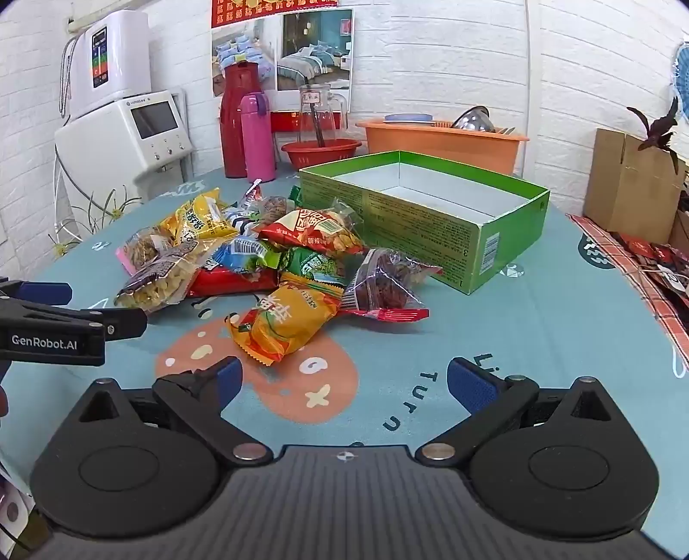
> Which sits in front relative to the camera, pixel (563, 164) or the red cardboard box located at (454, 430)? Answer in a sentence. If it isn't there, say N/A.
N/A
> If I'm looking through this camera, how far away is the red packet located at (315, 228)? Answer in a sentence. If it isn't there, say N/A.
The camera is 27.3 cm from the red packet located at (315, 228).
> Find the distance between pixel (330, 73) and the camera. Tell me briefly.
Roughly 66.0 cm from the viewpoint.
> distance from camera to the orange packet located at (289, 323)? Answer in a sentence. If it isn't there, say N/A.
The camera is 21.5 cm from the orange packet located at (289, 323).
